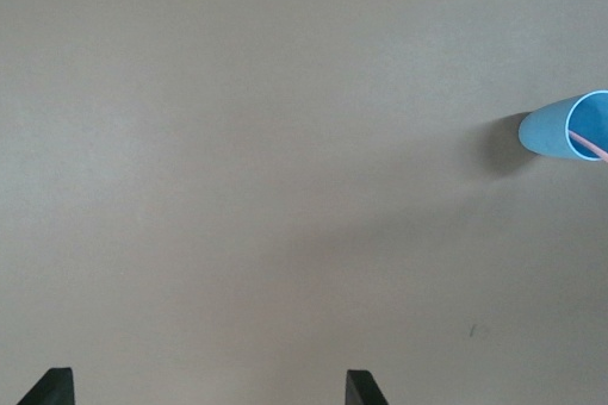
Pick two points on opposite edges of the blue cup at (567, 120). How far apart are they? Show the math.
Actual size ≈ 6.6 cm
Endpoints: (567, 99), (567, 157)
Size in the image = 157 − 99 = 58 px
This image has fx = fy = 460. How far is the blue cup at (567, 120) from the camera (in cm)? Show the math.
Depth = focal length × actual size / size in the image = 460 × 6.6 / 58 = 52.3 cm
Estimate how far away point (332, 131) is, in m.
0.60
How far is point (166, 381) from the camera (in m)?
0.65
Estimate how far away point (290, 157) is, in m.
0.61
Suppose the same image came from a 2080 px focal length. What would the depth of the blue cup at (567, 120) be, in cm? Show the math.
Depth = focal length × actual size / size in the image = 2080 × 6.6 / 58 = 236.7 cm
